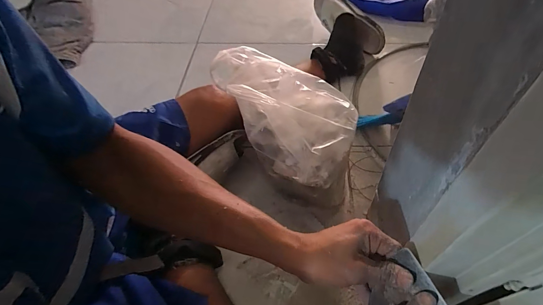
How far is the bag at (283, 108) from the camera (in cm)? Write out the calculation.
Edges: (210, 71), (354, 136)
Actual span ≈ 26.7 cm
Span in the image = √((354 - 210)² + (136 - 71)²) = 158 px
Focal length ≈ 290 px
Depth = focal length · actual span / span in the image = 290 · 26.7 / 158 = 49.0 cm
